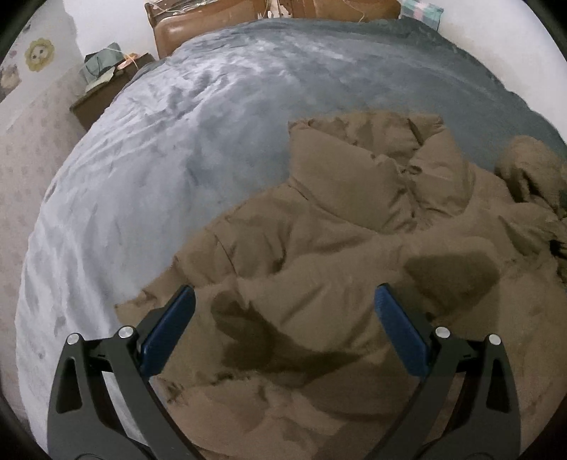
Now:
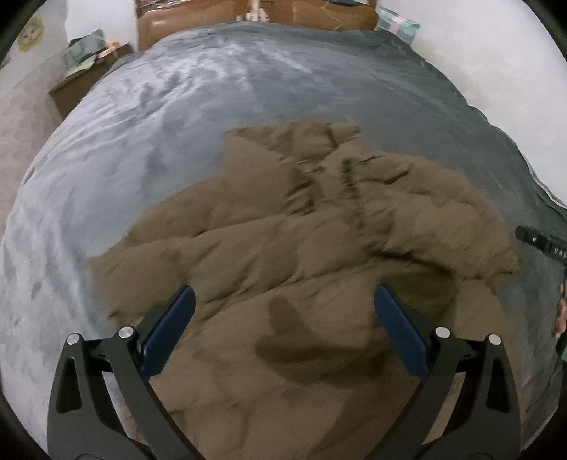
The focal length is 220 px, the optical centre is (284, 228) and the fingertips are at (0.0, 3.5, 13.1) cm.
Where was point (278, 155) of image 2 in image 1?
[367, 151]
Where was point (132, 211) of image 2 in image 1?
[171, 231]
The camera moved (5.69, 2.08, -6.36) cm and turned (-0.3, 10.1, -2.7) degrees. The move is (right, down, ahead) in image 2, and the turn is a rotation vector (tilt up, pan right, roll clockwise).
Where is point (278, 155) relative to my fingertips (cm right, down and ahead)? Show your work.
In image 1: (367, 151)
Lens distortion: too large to triangulate
Depth ~ 27.0 cm
Right of the camera ~ -0.7 cm
Down from the camera ~ -9.5 cm
From the fingertips = (right, down, depth) - fingertips = (-0.7, -9.5, 27.0) - (0.0, 3.5, 13.1) = (-0.7, -13.0, 13.9) cm
Is that point where the fingertips would close? no
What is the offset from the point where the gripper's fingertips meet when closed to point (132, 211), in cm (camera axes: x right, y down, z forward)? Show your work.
In image 1: (171, 231)
Lens distortion: too large to triangulate
Depth ~ 26.3 cm
Right of the camera ~ -22.1 cm
Down from the camera ~ -2.5 cm
From the fingertips = (right, down, depth) - fingertips = (-22.1, -2.5, 26.3) - (0.0, 3.5, 13.1) = (-22.1, -6.0, 13.2) cm
Is that point where the fingertips would close? no
